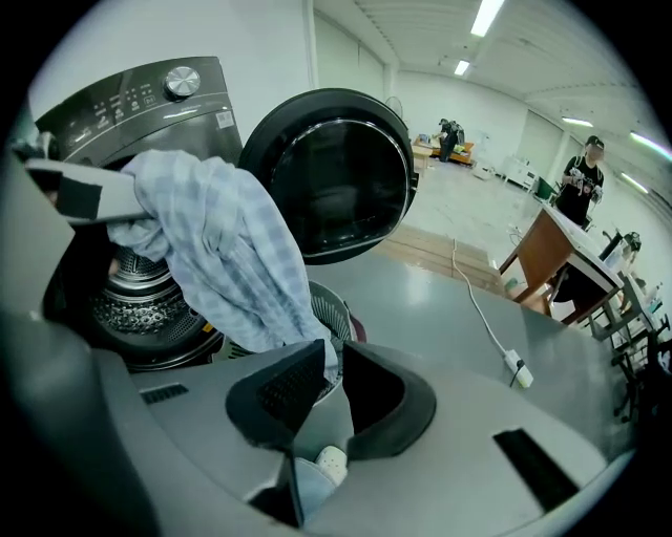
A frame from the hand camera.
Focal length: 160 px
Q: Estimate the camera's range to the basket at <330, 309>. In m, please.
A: 0.46
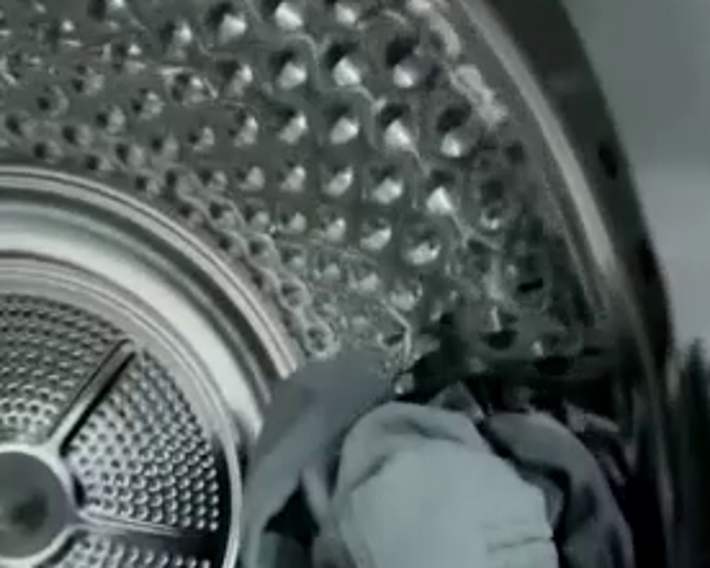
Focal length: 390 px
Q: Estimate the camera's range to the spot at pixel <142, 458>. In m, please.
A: 0.31
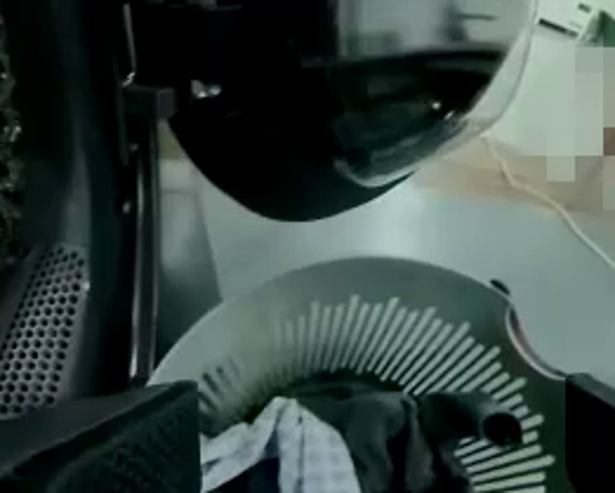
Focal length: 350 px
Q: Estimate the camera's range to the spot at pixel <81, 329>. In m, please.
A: 0.22
